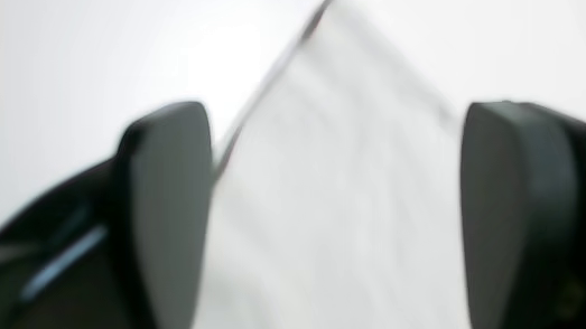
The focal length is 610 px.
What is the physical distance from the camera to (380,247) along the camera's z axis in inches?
9.84

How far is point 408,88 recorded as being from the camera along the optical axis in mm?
276

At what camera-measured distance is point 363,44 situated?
10.75 inches

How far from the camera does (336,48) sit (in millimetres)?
267

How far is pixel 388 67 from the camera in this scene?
0.904 ft

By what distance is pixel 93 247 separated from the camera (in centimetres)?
8.1

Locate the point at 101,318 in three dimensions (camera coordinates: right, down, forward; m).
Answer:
(-0.026, 0.021, 0.085)

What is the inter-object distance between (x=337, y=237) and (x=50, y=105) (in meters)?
0.12

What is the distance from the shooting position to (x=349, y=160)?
255mm

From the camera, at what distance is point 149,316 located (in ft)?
0.30

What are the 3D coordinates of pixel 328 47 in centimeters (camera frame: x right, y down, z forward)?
(1.6, -5.1, 26.6)

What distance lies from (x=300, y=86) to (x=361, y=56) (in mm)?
35

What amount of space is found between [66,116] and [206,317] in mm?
85

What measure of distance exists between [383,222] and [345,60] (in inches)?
2.86

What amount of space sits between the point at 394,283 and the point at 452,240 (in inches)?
1.42

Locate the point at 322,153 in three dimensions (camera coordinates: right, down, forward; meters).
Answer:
(0.013, -0.004, 0.251)

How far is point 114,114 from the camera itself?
0.22 metres

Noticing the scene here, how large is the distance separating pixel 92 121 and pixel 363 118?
0.11 m
